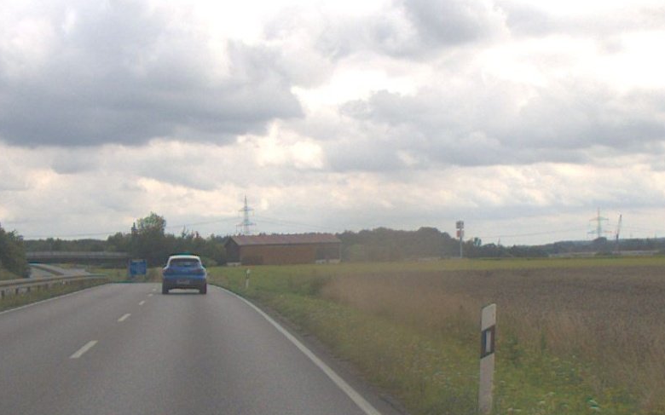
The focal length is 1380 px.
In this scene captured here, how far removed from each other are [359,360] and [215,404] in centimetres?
611

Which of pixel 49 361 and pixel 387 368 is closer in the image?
pixel 387 368

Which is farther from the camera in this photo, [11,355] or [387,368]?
[11,355]

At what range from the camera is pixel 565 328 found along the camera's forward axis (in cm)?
2327

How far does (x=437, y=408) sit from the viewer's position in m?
13.2

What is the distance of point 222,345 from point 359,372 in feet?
17.0

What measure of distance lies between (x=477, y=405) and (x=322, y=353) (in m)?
8.71

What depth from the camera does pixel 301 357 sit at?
795 inches

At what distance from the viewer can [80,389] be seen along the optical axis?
600 inches

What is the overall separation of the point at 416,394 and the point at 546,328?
8.95 meters

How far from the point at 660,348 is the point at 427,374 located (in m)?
3.52

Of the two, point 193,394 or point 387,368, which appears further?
point 387,368

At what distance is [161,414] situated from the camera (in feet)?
42.5

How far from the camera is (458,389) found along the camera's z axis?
542 inches

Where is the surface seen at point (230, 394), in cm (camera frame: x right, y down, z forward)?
(-112, 194, 1495)

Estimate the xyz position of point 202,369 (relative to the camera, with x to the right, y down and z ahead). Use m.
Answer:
(-1.72, 2.04, 18.06)

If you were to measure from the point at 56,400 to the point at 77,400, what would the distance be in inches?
12.1

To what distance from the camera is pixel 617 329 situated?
71.7ft

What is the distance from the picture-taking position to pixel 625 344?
2083 centimetres

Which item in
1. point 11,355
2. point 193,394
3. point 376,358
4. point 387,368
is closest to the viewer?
point 193,394

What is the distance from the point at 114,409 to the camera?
514 inches

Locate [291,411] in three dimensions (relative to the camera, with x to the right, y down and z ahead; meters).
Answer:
(-0.40, 1.89, 13.35)

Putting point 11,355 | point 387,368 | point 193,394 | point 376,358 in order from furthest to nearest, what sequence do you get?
1. point 11,355
2. point 376,358
3. point 387,368
4. point 193,394
